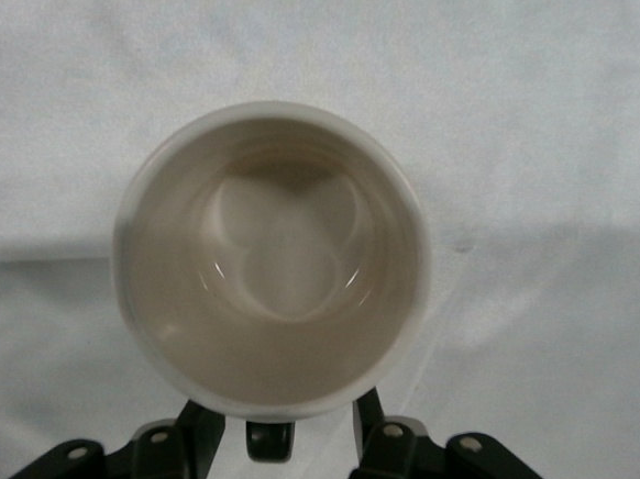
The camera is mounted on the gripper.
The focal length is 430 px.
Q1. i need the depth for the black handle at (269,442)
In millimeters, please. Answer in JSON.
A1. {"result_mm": 144}

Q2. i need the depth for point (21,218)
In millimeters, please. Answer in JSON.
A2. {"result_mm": 210}

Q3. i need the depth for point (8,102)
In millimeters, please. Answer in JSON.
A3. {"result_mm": 205}

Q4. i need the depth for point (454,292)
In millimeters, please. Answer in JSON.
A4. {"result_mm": 217}

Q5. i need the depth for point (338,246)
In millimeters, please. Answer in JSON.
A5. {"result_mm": 191}

